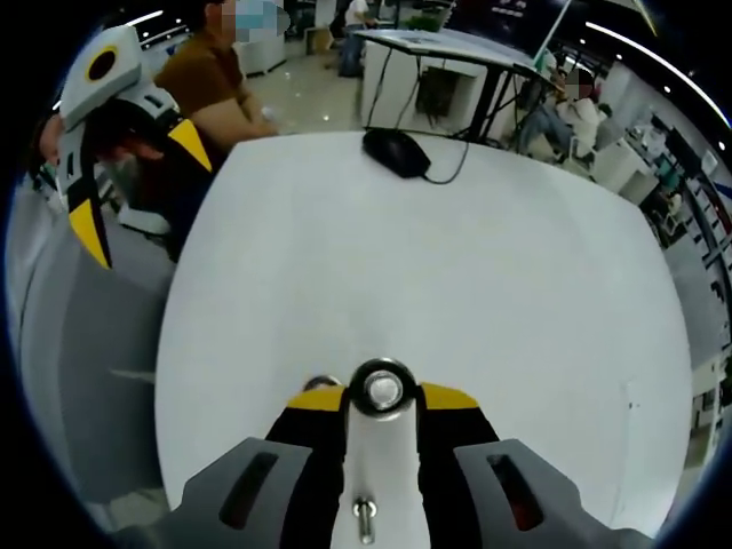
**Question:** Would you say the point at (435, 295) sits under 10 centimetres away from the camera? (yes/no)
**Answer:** No.

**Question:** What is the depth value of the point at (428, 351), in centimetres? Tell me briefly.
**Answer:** The point at (428, 351) lies at roughly 19.6 centimetres from the camera.

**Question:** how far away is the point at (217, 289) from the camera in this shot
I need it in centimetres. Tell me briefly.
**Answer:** The depth of the point at (217, 289) is 20.8 centimetres.

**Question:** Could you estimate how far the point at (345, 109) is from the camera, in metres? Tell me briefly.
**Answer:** The z-distance from the camera to the point at (345, 109) is 1.910 metres.

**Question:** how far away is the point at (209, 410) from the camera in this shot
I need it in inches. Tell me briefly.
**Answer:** Relative to the camera, the point at (209, 410) sits at a depth of 6.1 inches.

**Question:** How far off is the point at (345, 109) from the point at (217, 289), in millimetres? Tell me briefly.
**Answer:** Straight-line distance, the point at (217, 289) to the point at (345, 109): 2369 millimetres.

